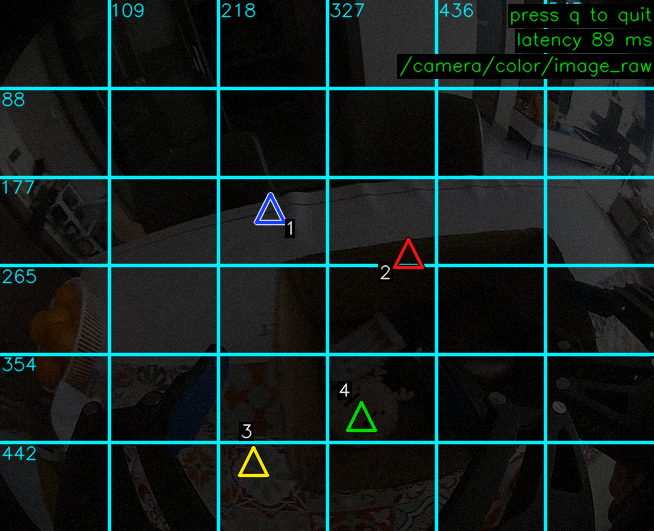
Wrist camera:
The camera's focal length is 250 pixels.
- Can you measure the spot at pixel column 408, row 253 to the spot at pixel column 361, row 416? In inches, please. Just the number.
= 5.9
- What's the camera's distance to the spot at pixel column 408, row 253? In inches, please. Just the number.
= 6.9
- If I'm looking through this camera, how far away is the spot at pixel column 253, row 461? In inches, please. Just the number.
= 9.0
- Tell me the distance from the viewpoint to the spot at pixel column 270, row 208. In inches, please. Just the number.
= 17.3
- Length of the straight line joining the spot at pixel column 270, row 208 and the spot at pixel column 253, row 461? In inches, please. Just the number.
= 15.8
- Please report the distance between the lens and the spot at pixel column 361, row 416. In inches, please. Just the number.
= 8.0
